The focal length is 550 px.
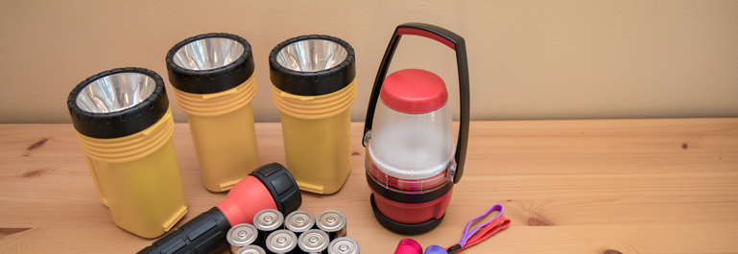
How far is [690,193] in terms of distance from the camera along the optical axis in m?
0.76

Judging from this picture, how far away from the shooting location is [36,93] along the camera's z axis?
90 cm

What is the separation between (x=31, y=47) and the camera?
2.77 ft

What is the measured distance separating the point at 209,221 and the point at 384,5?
39 centimetres

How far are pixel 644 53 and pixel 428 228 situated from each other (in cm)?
47

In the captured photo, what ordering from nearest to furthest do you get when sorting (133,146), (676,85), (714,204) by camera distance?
(133,146) → (714,204) → (676,85)

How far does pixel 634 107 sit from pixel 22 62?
1.00 m

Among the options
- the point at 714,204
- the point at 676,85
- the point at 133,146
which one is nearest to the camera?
the point at 133,146

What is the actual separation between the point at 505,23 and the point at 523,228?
310mm

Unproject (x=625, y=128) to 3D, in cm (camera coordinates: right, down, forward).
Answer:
(42, 0, 90)

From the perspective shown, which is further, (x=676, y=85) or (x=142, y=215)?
(x=676, y=85)

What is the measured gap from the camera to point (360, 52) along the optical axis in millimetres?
850

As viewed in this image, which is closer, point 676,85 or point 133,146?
point 133,146

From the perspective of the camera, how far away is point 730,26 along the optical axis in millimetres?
848

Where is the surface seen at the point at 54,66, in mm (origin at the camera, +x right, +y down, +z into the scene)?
(-494, -95, 866)

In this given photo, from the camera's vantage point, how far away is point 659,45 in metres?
0.86

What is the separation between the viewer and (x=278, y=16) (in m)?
0.81

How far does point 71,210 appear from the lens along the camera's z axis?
72cm

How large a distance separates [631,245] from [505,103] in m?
0.32

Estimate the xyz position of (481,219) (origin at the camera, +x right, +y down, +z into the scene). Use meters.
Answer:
(0.15, 0.12, 0.72)

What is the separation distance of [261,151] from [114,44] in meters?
0.28

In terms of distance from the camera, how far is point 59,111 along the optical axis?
92 centimetres

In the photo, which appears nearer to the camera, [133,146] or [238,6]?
[133,146]
